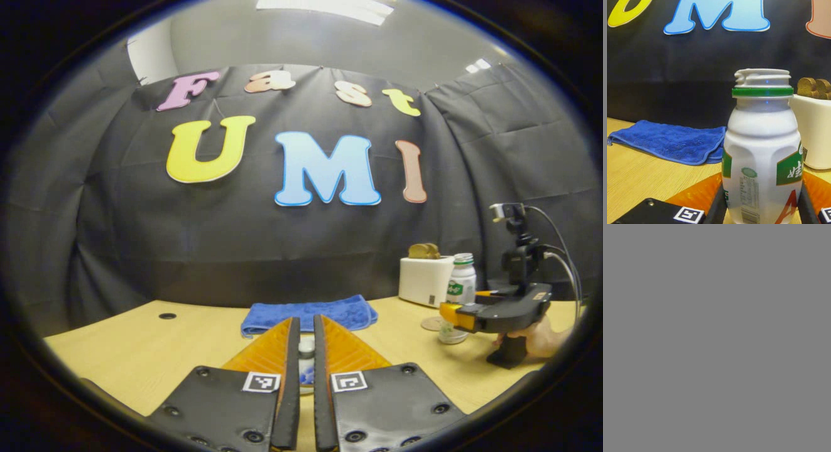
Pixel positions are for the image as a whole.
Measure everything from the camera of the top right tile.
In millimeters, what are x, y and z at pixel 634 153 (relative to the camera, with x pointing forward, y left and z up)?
(349, 225, -117)

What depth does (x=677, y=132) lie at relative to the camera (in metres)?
0.445

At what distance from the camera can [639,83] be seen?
52.2 centimetres

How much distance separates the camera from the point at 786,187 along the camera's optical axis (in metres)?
0.084

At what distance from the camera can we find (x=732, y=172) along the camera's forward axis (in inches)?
3.73

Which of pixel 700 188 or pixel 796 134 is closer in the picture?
pixel 796 134

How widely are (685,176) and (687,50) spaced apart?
39.9 cm

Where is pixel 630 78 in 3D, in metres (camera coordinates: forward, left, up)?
(0.524, 0.351, 0.134)

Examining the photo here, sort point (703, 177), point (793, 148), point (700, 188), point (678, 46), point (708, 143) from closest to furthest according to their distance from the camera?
point (793, 148) → point (700, 188) → point (703, 177) → point (708, 143) → point (678, 46)

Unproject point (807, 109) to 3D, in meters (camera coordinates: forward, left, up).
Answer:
(0.278, -0.175, 0.005)

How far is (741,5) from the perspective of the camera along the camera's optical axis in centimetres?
39.8

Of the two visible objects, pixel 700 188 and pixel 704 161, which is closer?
pixel 700 188

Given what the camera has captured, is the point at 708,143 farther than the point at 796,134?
Yes

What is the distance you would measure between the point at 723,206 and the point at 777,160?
0.068 m

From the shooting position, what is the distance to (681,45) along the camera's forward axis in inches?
18.12

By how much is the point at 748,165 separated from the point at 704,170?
251 mm

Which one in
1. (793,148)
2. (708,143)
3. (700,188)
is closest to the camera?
(793,148)

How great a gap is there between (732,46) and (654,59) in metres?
0.275

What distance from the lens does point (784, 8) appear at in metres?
0.380

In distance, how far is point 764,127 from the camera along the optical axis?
8.3 cm

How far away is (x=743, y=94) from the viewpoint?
89 millimetres

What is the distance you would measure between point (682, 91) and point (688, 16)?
28.4 cm

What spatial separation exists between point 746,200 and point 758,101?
76mm
